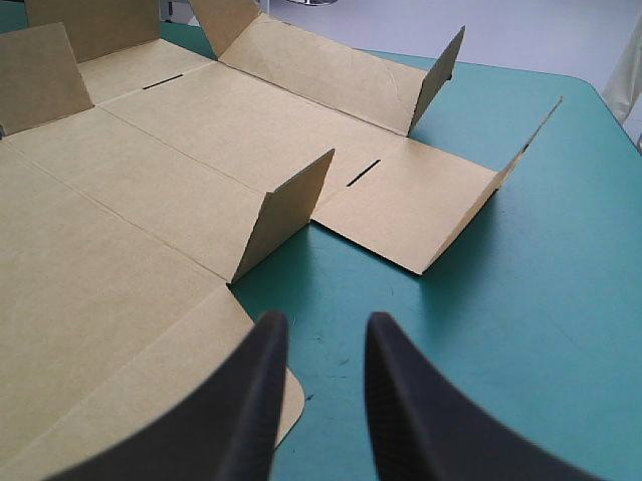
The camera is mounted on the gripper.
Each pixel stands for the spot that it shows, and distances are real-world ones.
- Now find how far pixel x=177, y=26 is from pixel x=627, y=16.
- around 0.902 m
- what is distance between pixel x=383, y=438 and pixel x=314, y=129
- around 0.459 m
- From pixel x=276, y=62, how far is pixel x=399, y=337?
- around 0.560 m
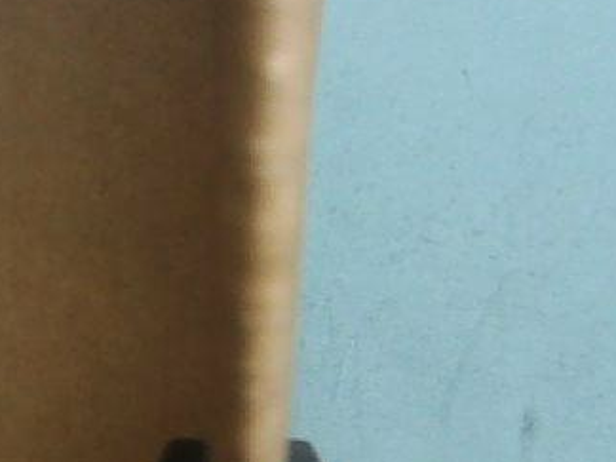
- Now find how far pixel x=113, y=0 is from pixel x=421, y=402.
- around 0.248 m
- what is distance between pixel x=118, y=57 and pixel x=504, y=8
- around 0.299 m
- From pixel x=531, y=227, how far is pixel x=563, y=99?
- around 0.059 m
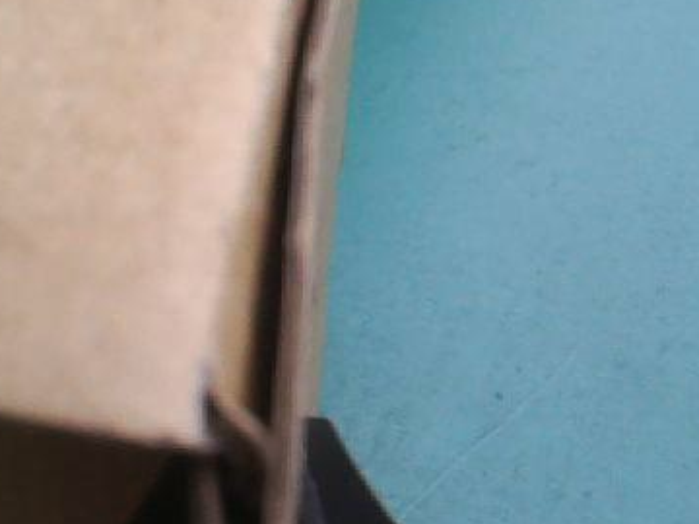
- Now find how far pixel x=465, y=480 is from pixel x=532, y=427.
- around 0.023 m
- what is distance between pixel x=422, y=179 and pixel x=445, y=245
- around 0.022 m
- From pixel x=645, y=294, how far is pixel x=523, y=45?
- around 0.088 m
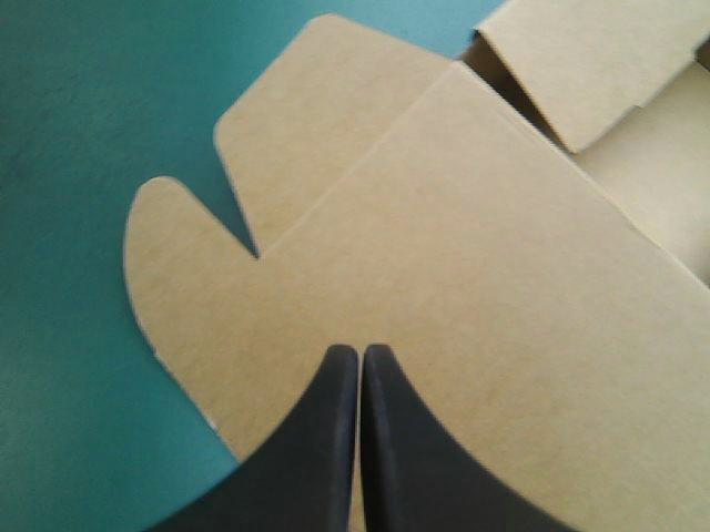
- Now find how far pixel x=188, y=515 is from pixel x=425, y=430.
- around 0.037 m
- what is distance between pixel x=271, y=473 and pixel x=483, y=477
- around 0.028 m
- From pixel x=387, y=428, how far is pixel x=333, y=447?
- around 0.010 m
